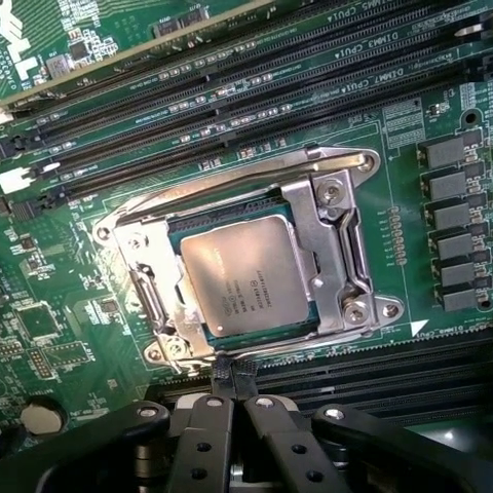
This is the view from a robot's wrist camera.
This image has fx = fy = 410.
[request] If this photo were flipped top to bottom, would the cpu appear to the left or right of the metal-framed socket?
[reply] Left.
[request] To place a cup beside the metal-framed socket on the side away from the cpu, should it go left or right of the metal-framed socket in the image?
[reply] Right.
